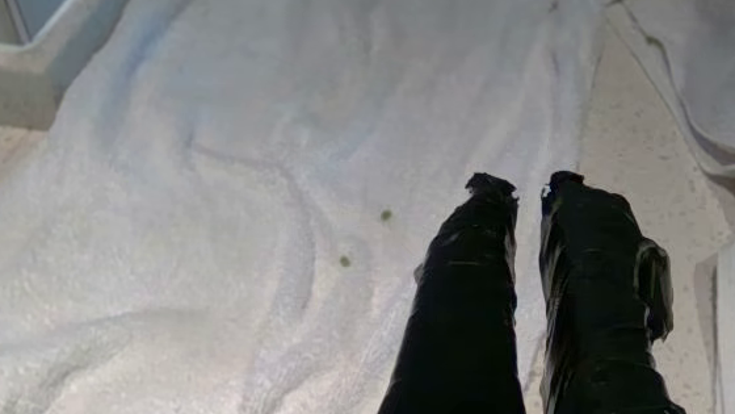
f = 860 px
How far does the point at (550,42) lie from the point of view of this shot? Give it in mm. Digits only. 537
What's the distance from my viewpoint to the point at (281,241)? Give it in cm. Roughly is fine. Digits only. 41
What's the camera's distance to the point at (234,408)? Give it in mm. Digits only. 347
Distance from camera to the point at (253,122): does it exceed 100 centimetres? nope
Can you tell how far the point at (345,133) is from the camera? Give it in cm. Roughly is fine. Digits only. 47
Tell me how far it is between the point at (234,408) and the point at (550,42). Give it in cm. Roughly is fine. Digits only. 31
